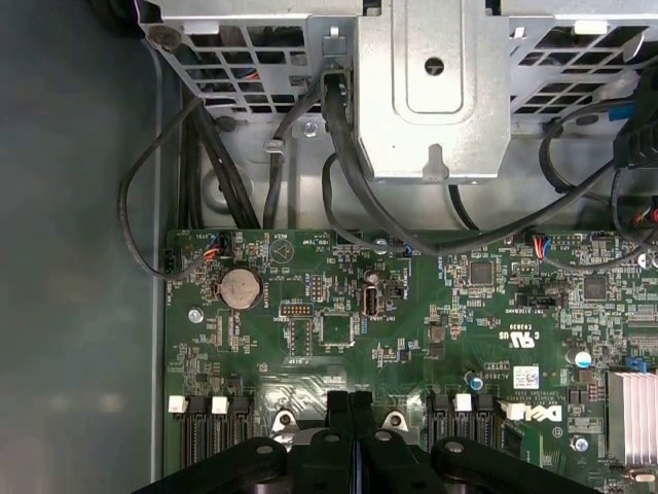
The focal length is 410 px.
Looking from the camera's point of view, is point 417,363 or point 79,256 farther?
point 417,363

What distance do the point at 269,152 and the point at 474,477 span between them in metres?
0.18

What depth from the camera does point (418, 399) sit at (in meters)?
0.21

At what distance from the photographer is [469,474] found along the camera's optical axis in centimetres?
9.9

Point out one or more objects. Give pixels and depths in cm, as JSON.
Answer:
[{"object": "green motherboard", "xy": [339, 329], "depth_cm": 20.8}]

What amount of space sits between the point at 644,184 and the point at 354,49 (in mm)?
180

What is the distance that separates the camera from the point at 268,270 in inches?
8.26

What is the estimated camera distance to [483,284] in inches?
8.18

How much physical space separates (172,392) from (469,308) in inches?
6.21

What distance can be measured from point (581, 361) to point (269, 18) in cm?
20.4

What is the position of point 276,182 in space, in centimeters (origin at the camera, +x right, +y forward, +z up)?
(-2.8, 22.4, 3.8)

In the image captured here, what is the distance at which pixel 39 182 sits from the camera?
0.12 metres

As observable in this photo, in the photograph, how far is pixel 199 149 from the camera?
0.747 ft

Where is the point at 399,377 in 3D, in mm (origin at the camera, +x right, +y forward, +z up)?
(37, 207, -64)

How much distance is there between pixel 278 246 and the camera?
210 mm

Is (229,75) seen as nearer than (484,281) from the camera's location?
Yes

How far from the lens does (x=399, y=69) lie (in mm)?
129

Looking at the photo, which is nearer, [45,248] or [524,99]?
[45,248]
